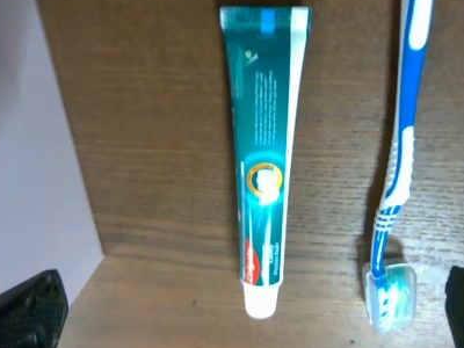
Which direction and how far sideways to align the fingertips with the toothbrush? Give it in meters. Reply in plain English.
=> The lateral shift required before the jaws line up with the toothbrush is 0.07 m to the right.
The distance from the gripper fingertips to the toothpaste tube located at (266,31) is what? Give it in meters. Reply in plain English.
=> The toothpaste tube lies roughly 0.10 m from the fingertips.
In the direction the gripper is pointing, how far off is the toothbrush? Give it in meters. Reply in plain English.
=> The along-axis distance from the fingertips to the toothbrush works out to 0.07 m.
